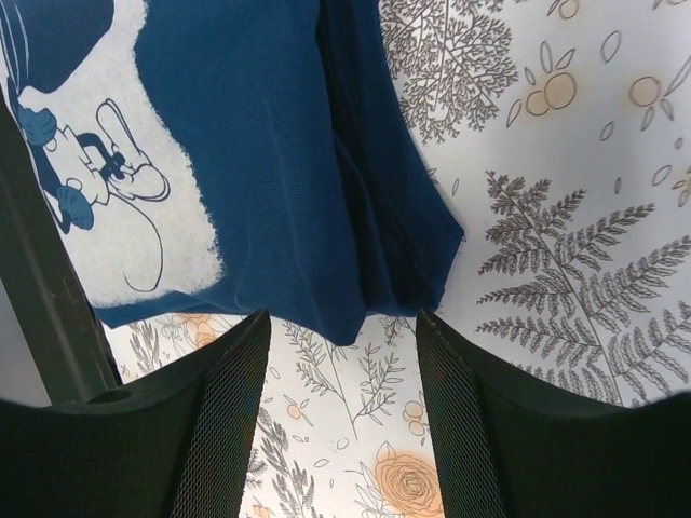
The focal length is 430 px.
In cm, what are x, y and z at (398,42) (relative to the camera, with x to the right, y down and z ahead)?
(2.0, -8.5, 16.2)

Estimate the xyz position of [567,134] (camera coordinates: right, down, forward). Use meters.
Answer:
(0.076, -0.044, 0.144)

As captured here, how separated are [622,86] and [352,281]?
112mm

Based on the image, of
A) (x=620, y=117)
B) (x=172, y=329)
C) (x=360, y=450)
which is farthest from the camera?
(x=172, y=329)

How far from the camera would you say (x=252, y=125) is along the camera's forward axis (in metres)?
0.16

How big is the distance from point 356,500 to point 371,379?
0.08 m

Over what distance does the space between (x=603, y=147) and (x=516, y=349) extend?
8.3 cm

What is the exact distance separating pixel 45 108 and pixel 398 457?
0.805ft

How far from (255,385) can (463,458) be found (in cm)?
6.4

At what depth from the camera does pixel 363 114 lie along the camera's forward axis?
0.564 feet

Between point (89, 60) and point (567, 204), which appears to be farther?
point (89, 60)

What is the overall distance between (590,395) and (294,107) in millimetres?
156

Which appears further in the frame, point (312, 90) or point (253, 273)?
point (253, 273)

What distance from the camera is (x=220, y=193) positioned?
18.4 centimetres

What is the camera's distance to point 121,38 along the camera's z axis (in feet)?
0.57

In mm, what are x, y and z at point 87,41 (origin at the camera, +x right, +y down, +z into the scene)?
(-113, -97, 184)

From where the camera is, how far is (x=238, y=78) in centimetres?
15.3

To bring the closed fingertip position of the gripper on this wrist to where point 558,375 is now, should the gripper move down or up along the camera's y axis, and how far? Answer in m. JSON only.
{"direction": "down", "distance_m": 0.025}

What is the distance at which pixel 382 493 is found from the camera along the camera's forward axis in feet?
0.76

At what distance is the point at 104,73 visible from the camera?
0.596ft

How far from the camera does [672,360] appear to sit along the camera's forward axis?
5.81 inches

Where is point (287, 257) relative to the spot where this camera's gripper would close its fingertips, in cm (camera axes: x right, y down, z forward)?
(-2.3, -2.2, 2.6)

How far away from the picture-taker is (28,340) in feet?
1.30

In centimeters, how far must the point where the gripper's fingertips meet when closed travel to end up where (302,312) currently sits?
3.6

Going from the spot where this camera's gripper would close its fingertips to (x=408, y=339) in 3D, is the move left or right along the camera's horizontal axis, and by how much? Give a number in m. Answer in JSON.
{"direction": "right", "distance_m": 0.030}

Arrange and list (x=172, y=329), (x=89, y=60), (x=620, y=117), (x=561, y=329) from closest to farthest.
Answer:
(x=620, y=117)
(x=561, y=329)
(x=89, y=60)
(x=172, y=329)
